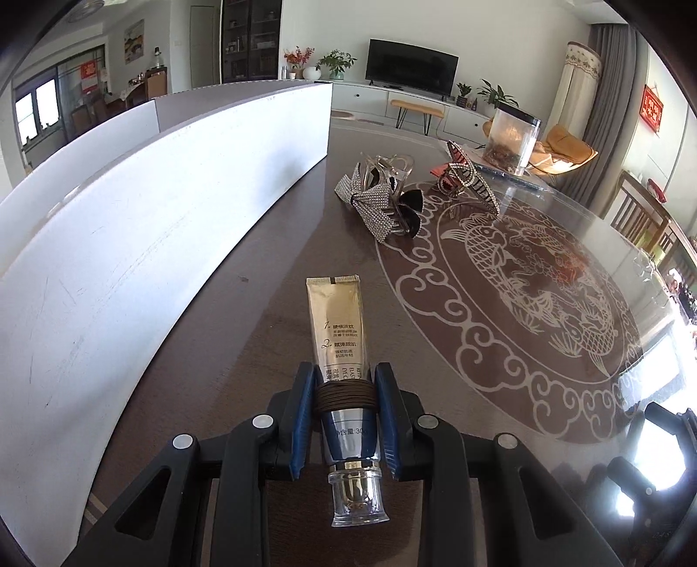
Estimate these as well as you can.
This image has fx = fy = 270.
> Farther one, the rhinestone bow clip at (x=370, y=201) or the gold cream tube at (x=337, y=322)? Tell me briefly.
Probably the rhinestone bow clip.
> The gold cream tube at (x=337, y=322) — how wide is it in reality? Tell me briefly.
The gold cream tube at (x=337, y=322): about 2.1 cm.
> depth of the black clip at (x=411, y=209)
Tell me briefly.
It's about 19.3 cm away.
